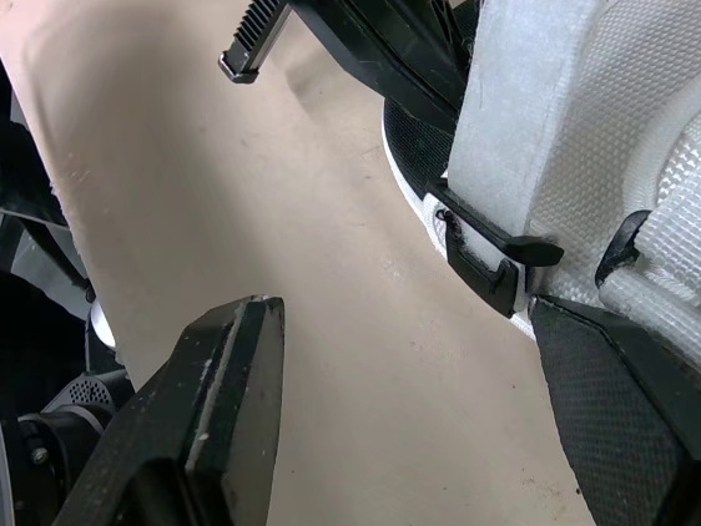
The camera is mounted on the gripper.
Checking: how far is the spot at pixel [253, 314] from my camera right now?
~8.1 cm.
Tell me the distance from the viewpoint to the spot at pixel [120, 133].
~23.5 cm.
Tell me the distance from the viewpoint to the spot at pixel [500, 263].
~9.4 cm.
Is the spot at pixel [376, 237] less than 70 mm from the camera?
Nope.
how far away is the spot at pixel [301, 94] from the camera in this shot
~19.0 cm.
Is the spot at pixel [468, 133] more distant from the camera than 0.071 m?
Yep.
